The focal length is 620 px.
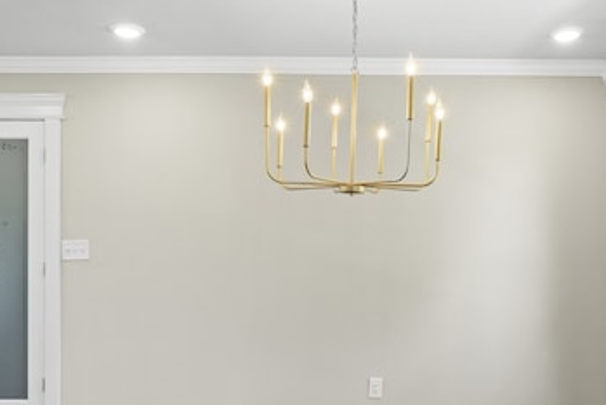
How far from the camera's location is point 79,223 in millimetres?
4188

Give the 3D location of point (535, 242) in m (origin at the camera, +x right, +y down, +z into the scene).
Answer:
(1.54, 0.26, 3.99)

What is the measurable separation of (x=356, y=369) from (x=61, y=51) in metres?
2.74

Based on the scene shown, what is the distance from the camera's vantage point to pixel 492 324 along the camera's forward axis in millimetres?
3971

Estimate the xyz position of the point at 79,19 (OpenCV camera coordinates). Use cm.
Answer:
(-119, -97, 351)

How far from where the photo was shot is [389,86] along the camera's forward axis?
4.13 meters

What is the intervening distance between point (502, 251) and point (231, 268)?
1.78 metres

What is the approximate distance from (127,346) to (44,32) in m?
1.97

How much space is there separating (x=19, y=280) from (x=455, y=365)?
2.90 m

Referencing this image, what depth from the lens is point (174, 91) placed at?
4.22 meters

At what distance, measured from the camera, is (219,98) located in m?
4.20

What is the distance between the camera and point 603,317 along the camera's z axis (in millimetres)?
3926

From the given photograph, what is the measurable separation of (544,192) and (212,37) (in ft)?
7.56

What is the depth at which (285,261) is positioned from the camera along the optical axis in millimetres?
4092

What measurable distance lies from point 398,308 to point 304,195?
0.96m

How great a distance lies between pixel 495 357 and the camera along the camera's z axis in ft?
13.0

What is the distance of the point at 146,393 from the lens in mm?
4094

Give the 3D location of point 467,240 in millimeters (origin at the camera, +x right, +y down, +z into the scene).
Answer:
(1091, 253, 4023)
